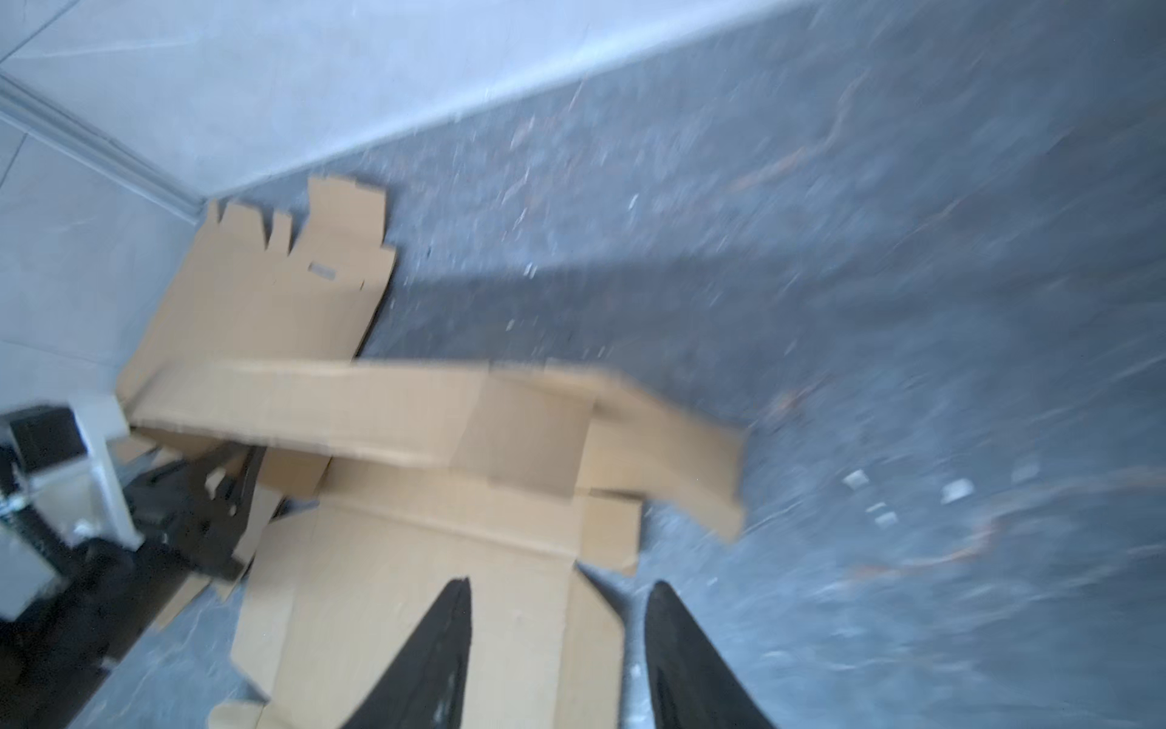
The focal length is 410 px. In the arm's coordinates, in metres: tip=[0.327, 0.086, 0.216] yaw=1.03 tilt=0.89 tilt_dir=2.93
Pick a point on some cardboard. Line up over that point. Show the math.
Cardboard: at (362, 408)
Where the gripper would land: (666, 550)
Gap right in the picture: about -0.121 m
Gap up in the picture: about 0.068 m
Picture right, in the arm's axes = (cos(yaw), sin(yaw)) = (cos(1.03), sin(1.03)) = (0.515, 0.857)
Picture up, in the arm's axes = (-sin(yaw), cos(yaw)) = (-0.857, 0.515)
Move = gap right * picture right + gap up * picture up = -0.121 * (0.515, 0.857) + 0.068 * (-0.857, 0.515) = (-0.121, -0.069) m
New position = tip + move = (0.327, 0.086) + (-0.121, -0.069) = (0.206, 0.017) m
Distance to move = sqrt((-0.121)^2 + (-0.069)^2) = 0.139 m
Lined up already (within 0.02 m)? 0.139 >= 0.02, so no
